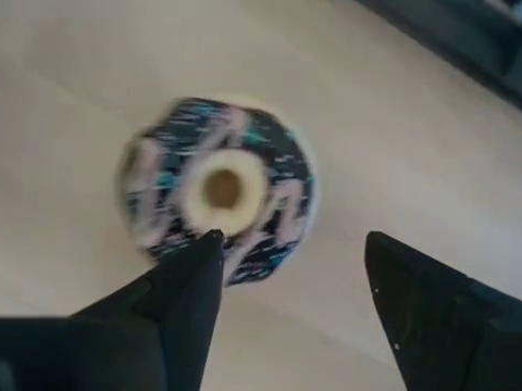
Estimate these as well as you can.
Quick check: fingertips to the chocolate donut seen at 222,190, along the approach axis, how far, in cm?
The chocolate donut seen at 222,190: 3.9 cm.
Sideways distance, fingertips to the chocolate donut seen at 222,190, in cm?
Maybe 2.8 cm left.
